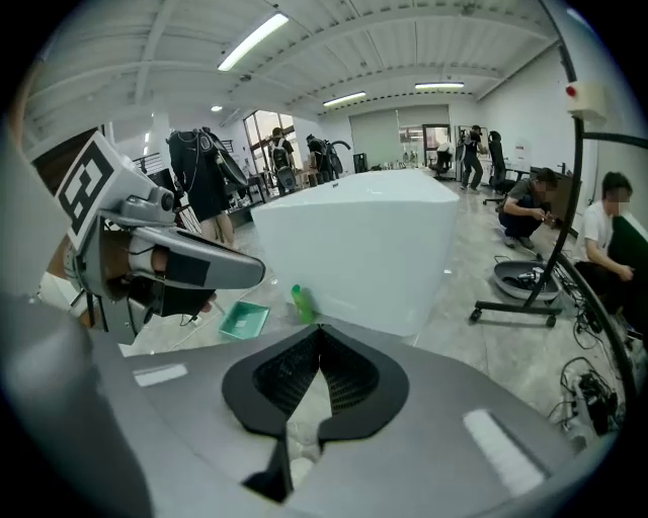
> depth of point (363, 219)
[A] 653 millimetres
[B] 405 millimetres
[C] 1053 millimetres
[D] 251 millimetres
B
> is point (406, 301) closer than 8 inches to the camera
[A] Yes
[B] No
B
